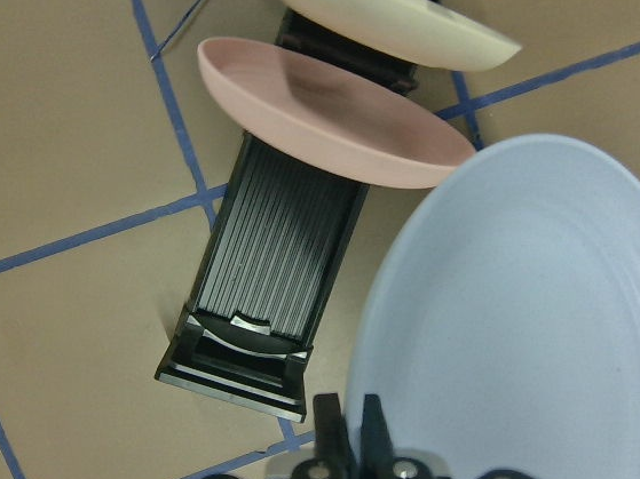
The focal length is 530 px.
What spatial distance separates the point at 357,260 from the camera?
0.467 metres

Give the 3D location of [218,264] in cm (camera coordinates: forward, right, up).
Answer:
(43.7, -8.4, -2.1)

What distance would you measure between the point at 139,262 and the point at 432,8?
30.7 cm

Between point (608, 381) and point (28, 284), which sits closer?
point (608, 381)

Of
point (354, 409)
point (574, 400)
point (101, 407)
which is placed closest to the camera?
point (354, 409)

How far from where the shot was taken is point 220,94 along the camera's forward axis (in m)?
0.291

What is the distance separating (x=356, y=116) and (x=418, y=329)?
25.1cm

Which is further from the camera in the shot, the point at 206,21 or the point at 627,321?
the point at 206,21

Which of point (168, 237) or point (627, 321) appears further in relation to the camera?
point (168, 237)

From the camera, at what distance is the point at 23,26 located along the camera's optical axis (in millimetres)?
420

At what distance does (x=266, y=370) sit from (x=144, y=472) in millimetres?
160

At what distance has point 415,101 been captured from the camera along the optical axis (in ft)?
1.518

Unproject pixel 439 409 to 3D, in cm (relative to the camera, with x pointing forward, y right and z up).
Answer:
(19.0, 4.2, -6.1)

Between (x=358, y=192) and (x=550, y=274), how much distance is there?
0.244 metres

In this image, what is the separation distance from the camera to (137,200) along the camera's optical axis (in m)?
0.444

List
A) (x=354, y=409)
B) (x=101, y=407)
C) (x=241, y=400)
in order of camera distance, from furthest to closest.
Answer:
1. (x=101, y=407)
2. (x=241, y=400)
3. (x=354, y=409)

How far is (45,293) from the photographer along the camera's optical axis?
44.4 cm

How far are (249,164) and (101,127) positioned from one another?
12.7 cm

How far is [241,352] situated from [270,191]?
13.4 cm

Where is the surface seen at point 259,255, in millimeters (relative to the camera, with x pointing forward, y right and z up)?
(437, -50, -13)

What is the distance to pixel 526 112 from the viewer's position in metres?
0.476

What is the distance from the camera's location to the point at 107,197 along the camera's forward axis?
17.35 inches

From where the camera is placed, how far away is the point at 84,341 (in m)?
0.451
